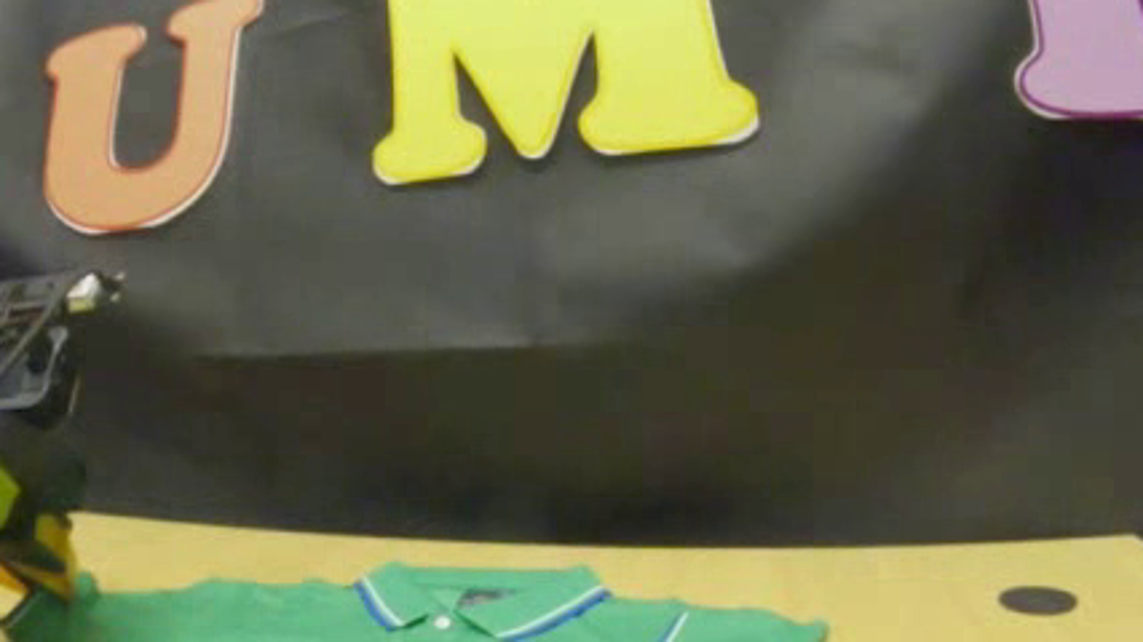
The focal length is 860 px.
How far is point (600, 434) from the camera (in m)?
0.718
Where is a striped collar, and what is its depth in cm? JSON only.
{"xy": [512, 600], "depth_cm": 55.9}
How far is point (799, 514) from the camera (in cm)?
67.2
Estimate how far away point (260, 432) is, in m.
0.832
